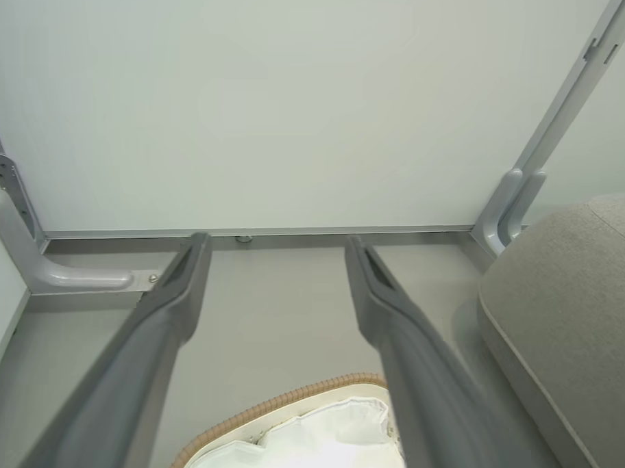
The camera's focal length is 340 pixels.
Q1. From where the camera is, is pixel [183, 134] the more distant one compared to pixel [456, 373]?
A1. yes

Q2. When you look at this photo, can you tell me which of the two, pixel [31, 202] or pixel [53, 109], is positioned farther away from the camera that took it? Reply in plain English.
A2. Between pixel [53, 109] and pixel [31, 202], the one that lies farther from the camera is pixel [31, 202].

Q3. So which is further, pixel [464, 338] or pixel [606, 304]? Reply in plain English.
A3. Checking pixel [464, 338] against pixel [606, 304], the farther from the camera turns out to be pixel [464, 338].

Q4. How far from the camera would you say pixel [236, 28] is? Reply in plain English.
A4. From where the picture was taken, pixel [236, 28] is about 43.6 centimeters away.

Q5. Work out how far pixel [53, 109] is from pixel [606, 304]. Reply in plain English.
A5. From pixel [53, 109] to pixel [606, 304] it is 76.5 centimeters.

